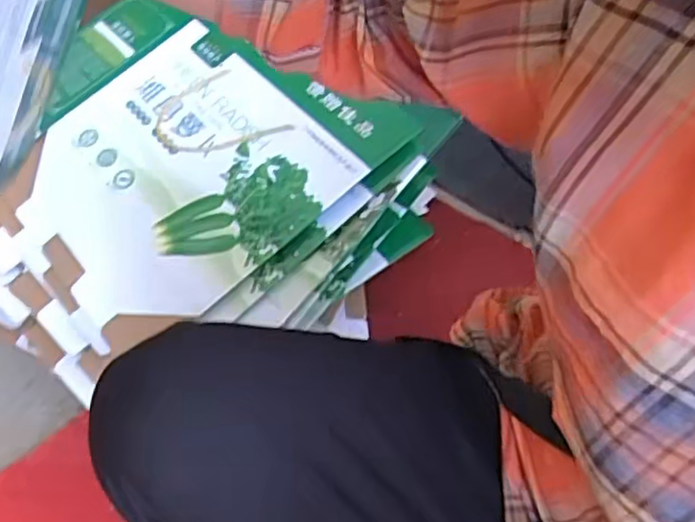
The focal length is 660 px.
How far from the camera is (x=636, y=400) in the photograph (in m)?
0.286

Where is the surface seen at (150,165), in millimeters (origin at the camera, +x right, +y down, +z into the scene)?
(-249, -120, 804)

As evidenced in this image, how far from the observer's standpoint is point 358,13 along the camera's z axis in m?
0.351

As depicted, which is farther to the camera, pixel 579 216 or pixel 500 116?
pixel 500 116

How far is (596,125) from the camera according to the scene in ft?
0.848

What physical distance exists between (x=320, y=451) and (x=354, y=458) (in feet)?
0.066

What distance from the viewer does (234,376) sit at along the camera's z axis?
1.355 feet

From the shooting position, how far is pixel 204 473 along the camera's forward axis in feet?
1.262

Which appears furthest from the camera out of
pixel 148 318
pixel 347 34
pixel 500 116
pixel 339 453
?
pixel 148 318

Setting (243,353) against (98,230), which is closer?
(243,353)

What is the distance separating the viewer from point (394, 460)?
420mm

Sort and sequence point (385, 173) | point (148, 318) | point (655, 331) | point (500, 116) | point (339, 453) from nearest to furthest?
1. point (655, 331)
2. point (500, 116)
3. point (339, 453)
4. point (148, 318)
5. point (385, 173)

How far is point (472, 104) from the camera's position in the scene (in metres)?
0.327

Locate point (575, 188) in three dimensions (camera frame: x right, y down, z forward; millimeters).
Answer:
(85, -30, 276)

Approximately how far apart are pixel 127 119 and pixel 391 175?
0.354 metres

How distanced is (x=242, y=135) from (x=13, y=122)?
11.03 inches

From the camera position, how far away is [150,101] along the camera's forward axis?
2.778 ft

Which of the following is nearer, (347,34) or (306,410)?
(347,34)

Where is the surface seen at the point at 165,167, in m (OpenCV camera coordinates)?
(-0.230, -0.117, 0.804)

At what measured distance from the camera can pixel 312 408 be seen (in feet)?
1.366

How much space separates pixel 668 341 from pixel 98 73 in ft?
2.652

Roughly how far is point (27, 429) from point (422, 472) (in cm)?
60.1

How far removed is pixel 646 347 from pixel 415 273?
29.23 inches
